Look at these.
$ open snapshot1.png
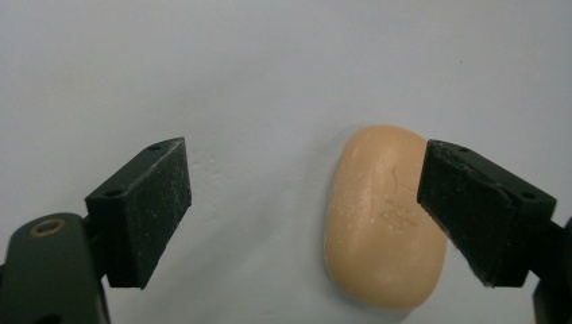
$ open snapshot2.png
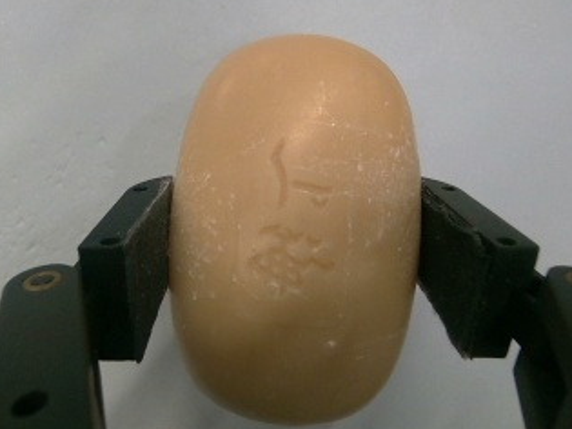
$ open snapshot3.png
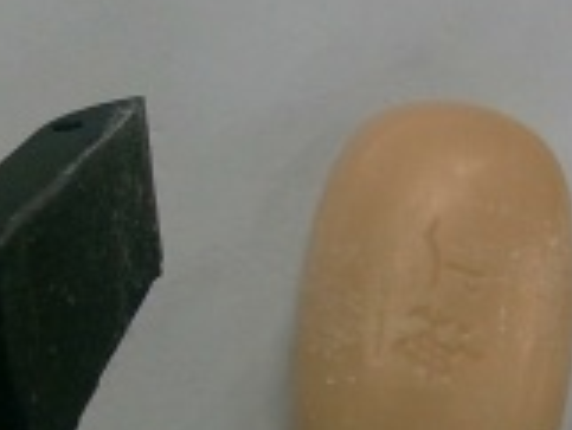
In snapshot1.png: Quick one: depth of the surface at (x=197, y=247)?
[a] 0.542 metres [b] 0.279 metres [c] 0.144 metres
c
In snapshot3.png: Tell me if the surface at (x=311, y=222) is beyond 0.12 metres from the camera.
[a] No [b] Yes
b
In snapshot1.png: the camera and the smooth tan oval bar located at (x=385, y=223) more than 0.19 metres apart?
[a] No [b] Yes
a
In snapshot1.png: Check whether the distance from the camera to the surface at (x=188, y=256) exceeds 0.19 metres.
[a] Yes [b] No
b
